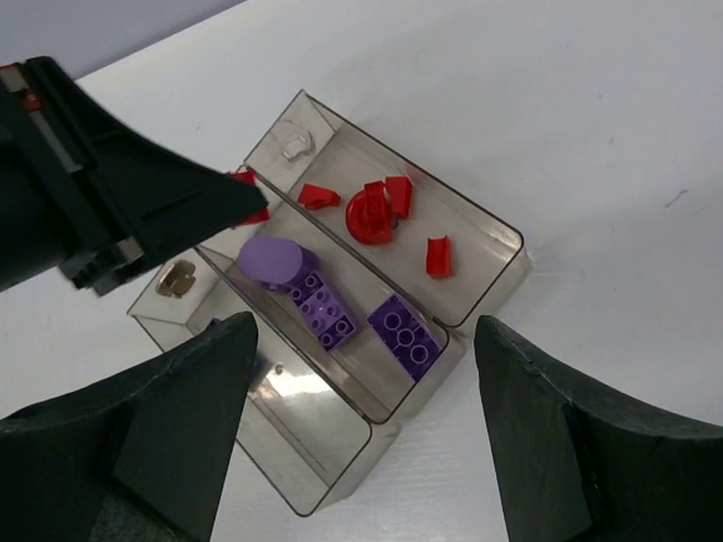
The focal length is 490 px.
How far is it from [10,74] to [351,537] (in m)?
0.348

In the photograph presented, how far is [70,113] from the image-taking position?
0.681 ft

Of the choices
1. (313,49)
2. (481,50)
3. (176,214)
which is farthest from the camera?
(313,49)

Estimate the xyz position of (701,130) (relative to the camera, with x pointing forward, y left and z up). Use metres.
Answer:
(0.343, -0.247, 0.102)

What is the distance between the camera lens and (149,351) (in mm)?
480

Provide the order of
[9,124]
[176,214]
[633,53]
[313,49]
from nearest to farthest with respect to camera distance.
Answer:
[9,124] → [176,214] → [633,53] → [313,49]

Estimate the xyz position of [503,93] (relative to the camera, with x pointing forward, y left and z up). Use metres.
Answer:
(0.409, -0.120, 0.151)

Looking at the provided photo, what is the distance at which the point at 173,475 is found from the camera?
95 millimetres

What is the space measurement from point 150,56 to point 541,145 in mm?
473

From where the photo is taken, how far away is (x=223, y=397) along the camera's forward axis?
123 millimetres

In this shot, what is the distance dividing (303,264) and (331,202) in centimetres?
6.4

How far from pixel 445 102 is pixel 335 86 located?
115mm

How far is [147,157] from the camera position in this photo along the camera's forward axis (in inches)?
9.23

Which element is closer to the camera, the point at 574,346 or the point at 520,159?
the point at 574,346

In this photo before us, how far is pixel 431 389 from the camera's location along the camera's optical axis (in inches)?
14.04

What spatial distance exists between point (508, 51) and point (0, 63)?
593mm

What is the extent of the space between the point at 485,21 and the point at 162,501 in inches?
18.04

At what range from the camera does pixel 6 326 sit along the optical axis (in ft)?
1.854

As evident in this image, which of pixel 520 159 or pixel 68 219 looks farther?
pixel 520 159

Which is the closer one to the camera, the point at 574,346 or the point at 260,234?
the point at 574,346

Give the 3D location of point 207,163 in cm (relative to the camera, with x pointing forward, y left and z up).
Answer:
(51.4, 15.9, 11.2)

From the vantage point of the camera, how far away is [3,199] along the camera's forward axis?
19.0 cm

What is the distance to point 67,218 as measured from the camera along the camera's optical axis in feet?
0.655
